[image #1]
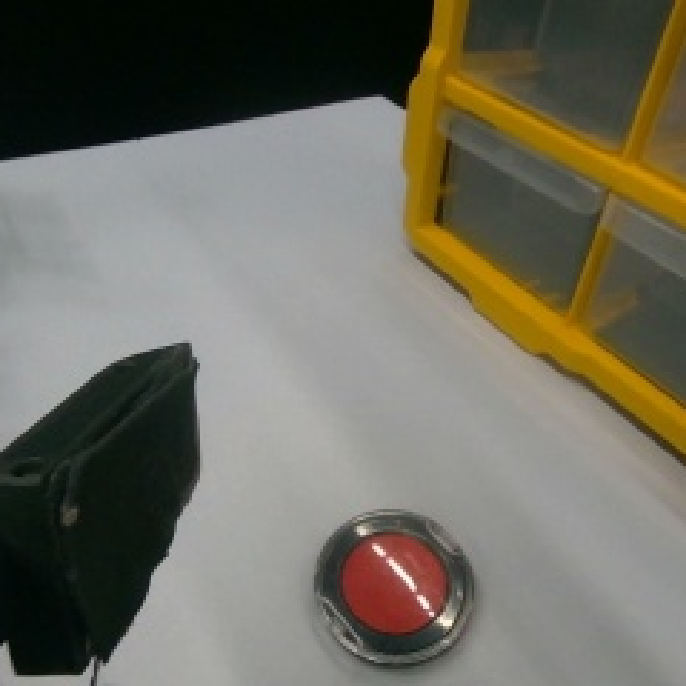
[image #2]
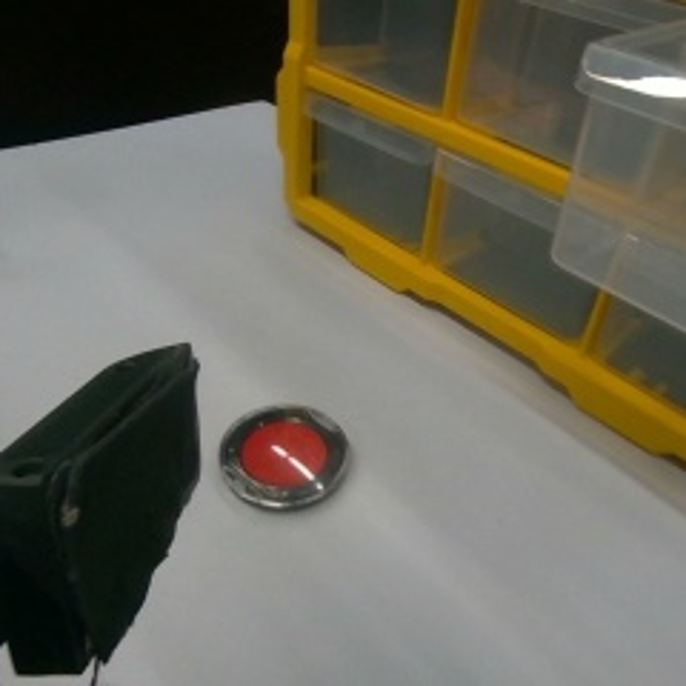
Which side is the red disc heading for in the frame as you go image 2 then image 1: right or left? right
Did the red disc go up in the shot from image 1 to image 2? yes
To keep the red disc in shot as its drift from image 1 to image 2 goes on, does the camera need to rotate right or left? left
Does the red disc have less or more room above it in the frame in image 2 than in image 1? less
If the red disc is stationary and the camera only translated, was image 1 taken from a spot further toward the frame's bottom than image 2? no
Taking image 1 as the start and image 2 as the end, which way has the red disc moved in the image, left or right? left
